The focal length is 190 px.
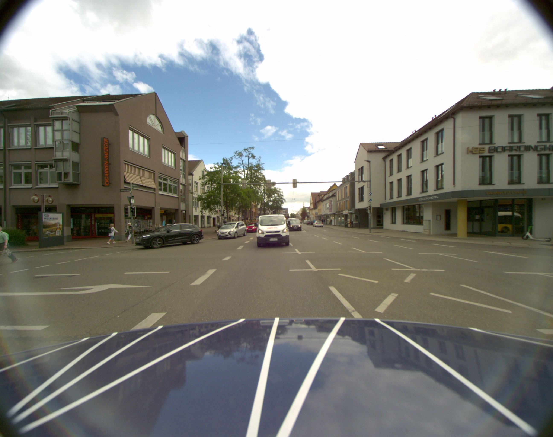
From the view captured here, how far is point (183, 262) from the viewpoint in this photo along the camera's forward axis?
27.4 ft

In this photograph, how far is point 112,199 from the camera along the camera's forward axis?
17045 mm

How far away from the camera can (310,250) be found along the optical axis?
11008 millimetres

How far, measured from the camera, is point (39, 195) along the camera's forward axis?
691 inches

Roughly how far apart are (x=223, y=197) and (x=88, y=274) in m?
21.6

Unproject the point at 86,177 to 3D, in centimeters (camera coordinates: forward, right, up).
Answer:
(1713, -1685, 382)

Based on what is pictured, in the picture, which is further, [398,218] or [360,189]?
[360,189]

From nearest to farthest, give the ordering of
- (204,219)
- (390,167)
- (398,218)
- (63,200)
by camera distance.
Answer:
(63,200) < (398,218) < (390,167) < (204,219)

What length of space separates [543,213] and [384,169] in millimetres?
15670

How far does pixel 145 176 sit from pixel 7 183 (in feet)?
36.4

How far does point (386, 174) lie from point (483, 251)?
19.5 meters

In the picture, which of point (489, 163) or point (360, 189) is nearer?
point (489, 163)

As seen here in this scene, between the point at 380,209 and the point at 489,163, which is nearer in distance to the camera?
the point at 489,163

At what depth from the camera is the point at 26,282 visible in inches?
244

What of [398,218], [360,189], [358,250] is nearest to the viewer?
[358,250]

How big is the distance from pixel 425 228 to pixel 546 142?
10.4 meters

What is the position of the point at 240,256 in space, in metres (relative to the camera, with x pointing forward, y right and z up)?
(9.38, -1.80, -1.74)

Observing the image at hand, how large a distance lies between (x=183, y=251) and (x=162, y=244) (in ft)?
8.96

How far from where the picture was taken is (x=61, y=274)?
7.15m

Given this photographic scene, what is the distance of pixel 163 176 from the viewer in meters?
23.1

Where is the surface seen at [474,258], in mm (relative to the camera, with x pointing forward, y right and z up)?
(8801, 8933, -1694)

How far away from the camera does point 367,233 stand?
24.8 m

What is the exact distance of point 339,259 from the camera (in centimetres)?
822
